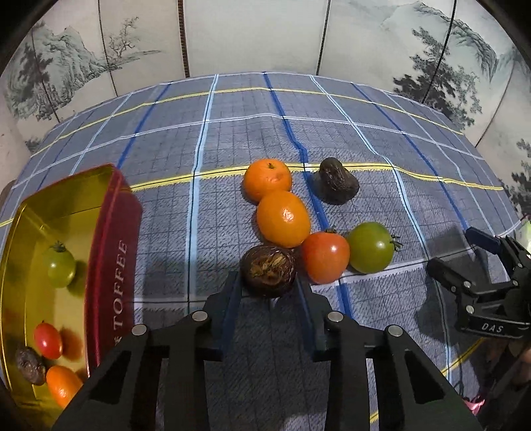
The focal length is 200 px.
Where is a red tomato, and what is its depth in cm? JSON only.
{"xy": [325, 252], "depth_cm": 11.3}
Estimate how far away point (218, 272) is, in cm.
13.2
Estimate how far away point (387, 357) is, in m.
0.053
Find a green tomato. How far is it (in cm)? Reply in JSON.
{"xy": [373, 247], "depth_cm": 11.3}
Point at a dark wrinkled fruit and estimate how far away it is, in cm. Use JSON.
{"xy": [266, 267], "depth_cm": 11.4}
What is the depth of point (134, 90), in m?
0.634
